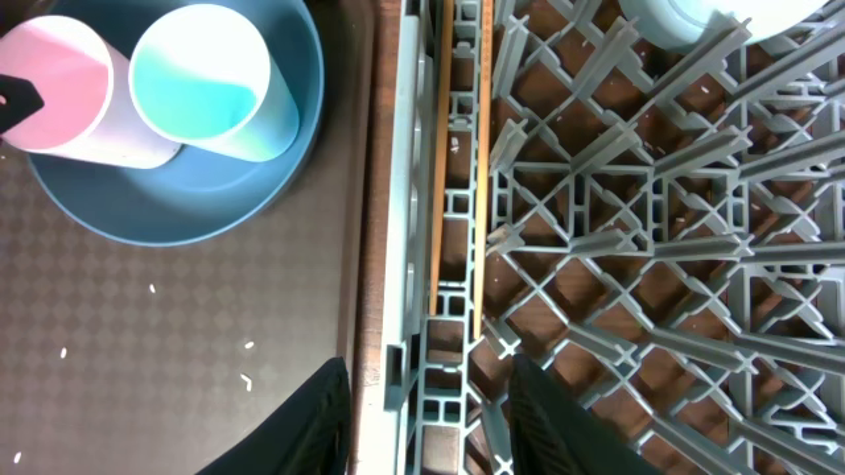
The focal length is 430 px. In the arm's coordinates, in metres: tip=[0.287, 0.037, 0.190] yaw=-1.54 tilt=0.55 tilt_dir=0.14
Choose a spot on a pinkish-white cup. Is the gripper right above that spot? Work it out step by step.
Pinkish-white cup: pixel (89, 127)
Spot straight below the gripper: (438, 324)
Gap right in the picture ≈ -0.183 m
Gap up in the picture ≈ 0.106 m
Picture right, in the arm's axes = (cos(yaw), sin(yaw)) = (cos(-1.54), sin(-1.54)) = (0.031, -1.000)
Picture up, in the arm's axes = (-sin(yaw), cos(yaw)) = (1.000, 0.031)
Move = gap right · picture right + gap up · picture up = -0.183 · (0.031, -1.000) + 0.106 · (1.000, 0.031) = (0.100, 0.186) m
New position = tip + move = (0.287, 0.037) + (0.100, 0.186) = (0.387, 0.223) m
Length of the move = √(0.100² + 0.186²) = 0.211 m
Lined up (within 0.02 m)? 0.211 ≥ 0.02, so no
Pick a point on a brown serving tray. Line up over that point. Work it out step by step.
Brown serving tray: pixel (139, 407)
Spot straight below the gripper: (438, 324)
Gap right in the picture ≈ -0.211 m
Gap up in the picture ≈ -0.064 m
Picture right, in the arm's axes = (cos(yaw), sin(yaw)) = (cos(-1.54), sin(-1.54)) = (0.031, -1.000)
Picture up, in the arm's axes = (-sin(yaw), cos(yaw)) = (1.000, 0.031)
Move = gap right · picture right + gap up · picture up = -0.211 · (0.031, -1.000) + (-0.064) · (1.000, 0.031) = (-0.071, 0.209) m
New position = tip + move = (0.287, 0.037) + (-0.071, 0.209) = (0.216, 0.246) m
Length of the move = √((-0.071)² + 0.209²) = 0.221 m
Lined up to begin with (within 0.02 m)? 0.221 ≥ 0.02, so no
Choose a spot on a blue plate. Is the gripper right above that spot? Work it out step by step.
Blue plate: pixel (172, 205)
Spot straight below the gripper: (438, 324)
Gap right in the picture ≈ -0.191 m
Gap up in the picture ≈ 0.080 m
Picture right, in the arm's axes = (cos(yaw), sin(yaw)) = (cos(-1.54), sin(-1.54)) = (0.031, -1.000)
Picture up, in the arm's axes = (-sin(yaw), cos(yaw)) = (1.000, 0.031)
Move = gap right · picture right + gap up · picture up = -0.191 · (0.031, -1.000) + 0.080 · (1.000, 0.031) = (0.074, 0.193) m
New position = tip + move = (0.287, 0.037) + (0.074, 0.193) = (0.361, 0.230) m
Length of the move = √(0.074² + 0.193²) = 0.207 m
Lined up (within 0.02 m)? 0.207 ≥ 0.02, so no
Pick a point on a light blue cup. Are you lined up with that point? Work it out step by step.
Light blue cup: pixel (213, 99)
Spot straight below the gripper: (438, 324)
Gap right in the picture ≈ -0.149 m
Gap up in the picture ≈ 0.145 m
Picture right, in the arm's axes = (cos(yaw), sin(yaw)) = (cos(-1.54), sin(-1.54)) = (0.031, -1.000)
Picture up, in the arm's axes = (-sin(yaw), cos(yaw)) = (1.000, 0.031)
Move = gap right · picture right + gap up · picture up = -0.149 · (0.031, -1.000) + 0.145 · (1.000, 0.031) = (0.140, 0.153) m
New position = tip + move = (0.287, 0.037) + (0.140, 0.153) = (0.427, 0.190) m
Length of the move = √(0.140² + 0.153²) = 0.207 m
Lined up (within 0.02 m)? 0.207 ≥ 0.02, so no
